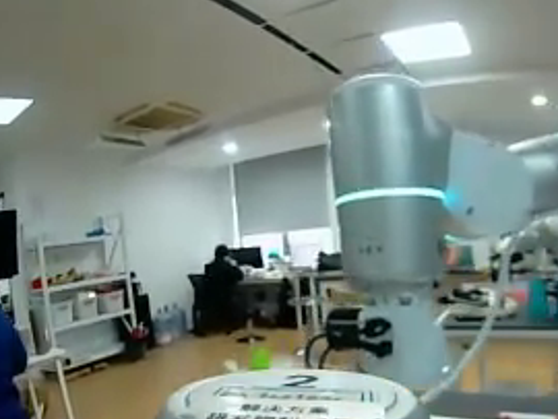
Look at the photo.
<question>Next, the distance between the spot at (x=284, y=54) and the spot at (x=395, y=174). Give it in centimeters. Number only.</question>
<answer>326.3</answer>
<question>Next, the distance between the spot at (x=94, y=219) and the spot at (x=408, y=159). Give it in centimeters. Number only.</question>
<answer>514.3</answer>
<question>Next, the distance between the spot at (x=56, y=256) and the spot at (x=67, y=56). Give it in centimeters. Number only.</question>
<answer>263.3</answer>
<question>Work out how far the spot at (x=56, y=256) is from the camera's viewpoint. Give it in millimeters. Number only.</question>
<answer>4577</answer>
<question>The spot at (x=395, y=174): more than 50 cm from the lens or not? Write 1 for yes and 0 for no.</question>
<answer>0</answer>
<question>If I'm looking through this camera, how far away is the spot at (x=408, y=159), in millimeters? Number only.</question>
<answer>352</answer>
